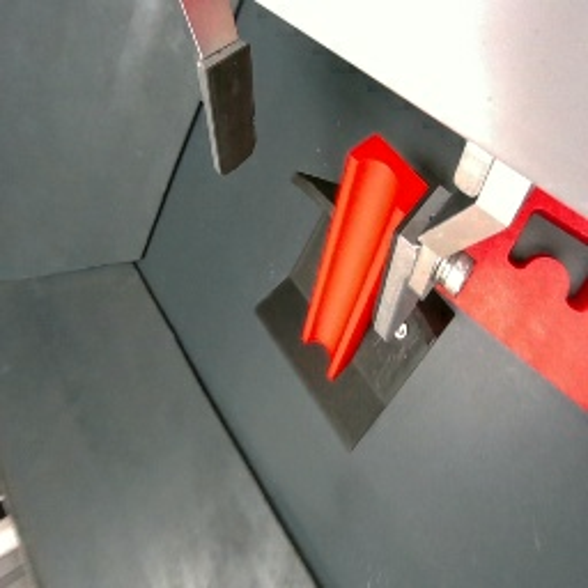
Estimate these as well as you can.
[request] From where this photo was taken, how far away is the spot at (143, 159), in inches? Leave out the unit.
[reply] 15.5
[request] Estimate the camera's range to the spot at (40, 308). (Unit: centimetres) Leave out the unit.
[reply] 43.4
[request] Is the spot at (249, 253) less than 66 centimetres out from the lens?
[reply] Yes.
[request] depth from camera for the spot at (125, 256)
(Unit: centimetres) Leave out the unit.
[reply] 44.0
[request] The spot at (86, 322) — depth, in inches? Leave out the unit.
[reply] 16.9
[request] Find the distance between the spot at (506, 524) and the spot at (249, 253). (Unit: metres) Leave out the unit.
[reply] 0.270
